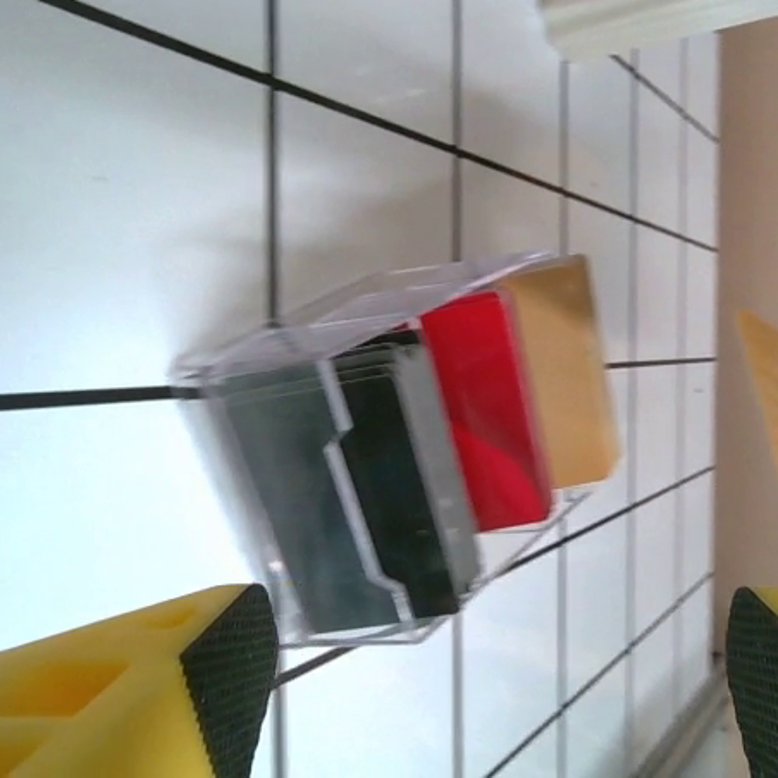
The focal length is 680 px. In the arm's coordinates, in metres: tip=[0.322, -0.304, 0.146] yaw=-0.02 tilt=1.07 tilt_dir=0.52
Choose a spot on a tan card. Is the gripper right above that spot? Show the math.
Tan card: at (563, 374)
Spot straight below the gripper: (36, 507)
Gap right in the image ≈ 0.141 m
Gap up in the image ≈ 0.033 m
Image right, in the arm's axes = (cos(yaw), sin(yaw)) = (cos(-0.02), sin(-0.02)) = (1.000, -0.020)
Image up, in the arm's axes = (-sin(yaw), cos(yaw)) = (0.020, 1.000)
Move = gap right * image right + gap up * image up = 0.141 * (1.000, -0.020) + 0.033 * (0.020, 1.000) = (0.142, 0.030) m
Target = tip + move = (0.322, -0.304) + (0.142, 0.030) = (0.464, -0.274) m
Length of the move = sqrt(0.142^2 + 0.030^2) = 0.145 m
Lined up (within 0.02 m)? 0.145 >= 0.02, so no
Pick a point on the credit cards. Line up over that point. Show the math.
Credit cards: at (487, 407)
Spot straight below the gripper: (36, 507)
Gap right in the image ≈ 0.113 m
Gap up in the image ≈ 0.021 m
Image right, in the arm's axes = (cos(yaw), sin(yaw)) = (cos(-0.02), sin(-0.02)) = (1.000, -0.020)
Image up, in the arm's axes = (-sin(yaw), cos(yaw)) = (0.020, 1.000)
Move = gap right * image right + gap up * image up = 0.113 * (1.000, -0.020) + 0.021 * (0.020, 1.000) = (0.113, 0.019) m
Target = tip + move = (0.322, -0.304) + (0.113, 0.019) = (0.435, -0.285) m
Length of the move = sqrt(0.113^2 + 0.019^2) = 0.115 m
Lined up already (within 0.02 m)? 0.115 >= 0.02, so no
